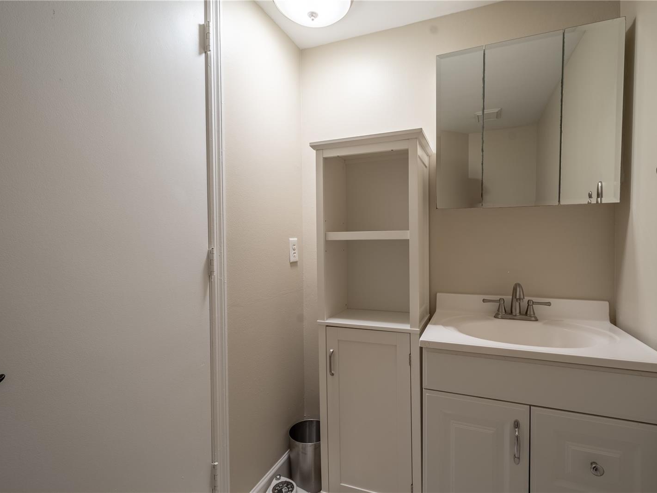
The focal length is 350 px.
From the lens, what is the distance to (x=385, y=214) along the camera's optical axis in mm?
1741

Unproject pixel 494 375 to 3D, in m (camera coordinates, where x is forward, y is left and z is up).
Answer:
(1.20, -0.57, -0.44)

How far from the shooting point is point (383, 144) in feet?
4.58

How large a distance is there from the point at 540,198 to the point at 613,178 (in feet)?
0.80

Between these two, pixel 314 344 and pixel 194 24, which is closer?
pixel 194 24

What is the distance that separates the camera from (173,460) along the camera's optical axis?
113cm

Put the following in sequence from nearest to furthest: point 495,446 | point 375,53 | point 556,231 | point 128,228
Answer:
point 128,228 → point 495,446 → point 556,231 → point 375,53

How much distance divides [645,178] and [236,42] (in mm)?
1582

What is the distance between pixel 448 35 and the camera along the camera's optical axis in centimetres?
166

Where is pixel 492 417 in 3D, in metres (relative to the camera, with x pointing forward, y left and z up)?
(1.20, -0.56, -0.59)

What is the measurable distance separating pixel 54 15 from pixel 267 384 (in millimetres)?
1443

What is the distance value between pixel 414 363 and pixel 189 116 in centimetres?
121

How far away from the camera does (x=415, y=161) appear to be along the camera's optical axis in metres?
1.35

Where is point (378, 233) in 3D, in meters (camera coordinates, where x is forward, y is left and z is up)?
(1.43, -0.21, 0.05)

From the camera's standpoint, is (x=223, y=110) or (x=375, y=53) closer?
(x=223, y=110)

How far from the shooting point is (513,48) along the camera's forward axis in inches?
57.9

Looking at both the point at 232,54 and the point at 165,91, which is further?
the point at 232,54

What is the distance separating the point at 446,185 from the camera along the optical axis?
5.18ft

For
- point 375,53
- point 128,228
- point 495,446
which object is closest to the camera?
point 128,228

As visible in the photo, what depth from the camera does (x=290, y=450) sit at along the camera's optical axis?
5.61 ft

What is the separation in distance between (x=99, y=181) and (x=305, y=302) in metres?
1.22

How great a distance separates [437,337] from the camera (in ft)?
4.22

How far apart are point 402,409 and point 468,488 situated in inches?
13.1
